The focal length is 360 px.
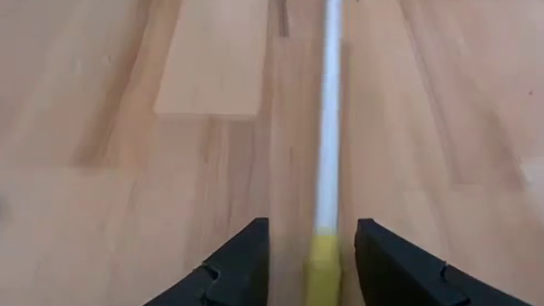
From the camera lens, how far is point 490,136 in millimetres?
140

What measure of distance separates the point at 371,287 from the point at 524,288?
0.053m

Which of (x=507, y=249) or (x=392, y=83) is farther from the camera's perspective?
(x=392, y=83)

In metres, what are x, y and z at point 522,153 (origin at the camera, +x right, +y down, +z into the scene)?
(0.095, 0.000, 0.135)

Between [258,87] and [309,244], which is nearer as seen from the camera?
[309,244]

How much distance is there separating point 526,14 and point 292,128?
0.153m

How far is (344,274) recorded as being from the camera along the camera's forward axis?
0.106 meters

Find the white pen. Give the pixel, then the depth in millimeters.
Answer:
(324,179), 125 millimeters

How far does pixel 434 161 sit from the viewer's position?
13.2 centimetres

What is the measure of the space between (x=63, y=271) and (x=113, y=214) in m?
0.022

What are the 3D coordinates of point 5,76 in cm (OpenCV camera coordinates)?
(-11.3, -3.2, 15.8)

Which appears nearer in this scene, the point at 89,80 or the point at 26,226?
the point at 26,226

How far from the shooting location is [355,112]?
14.7cm

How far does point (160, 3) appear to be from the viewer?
19.3 centimetres

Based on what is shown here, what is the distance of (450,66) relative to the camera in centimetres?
16.5

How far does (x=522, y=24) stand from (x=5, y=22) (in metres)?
0.258

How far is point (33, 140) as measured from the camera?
0.137m

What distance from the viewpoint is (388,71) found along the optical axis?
163mm
